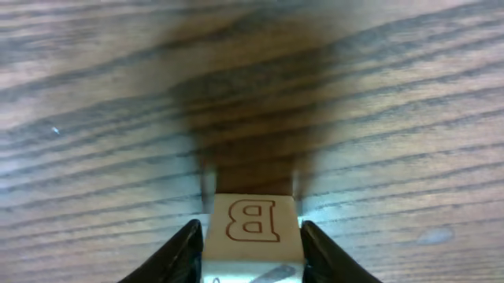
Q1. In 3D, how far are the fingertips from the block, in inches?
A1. 0.7 in

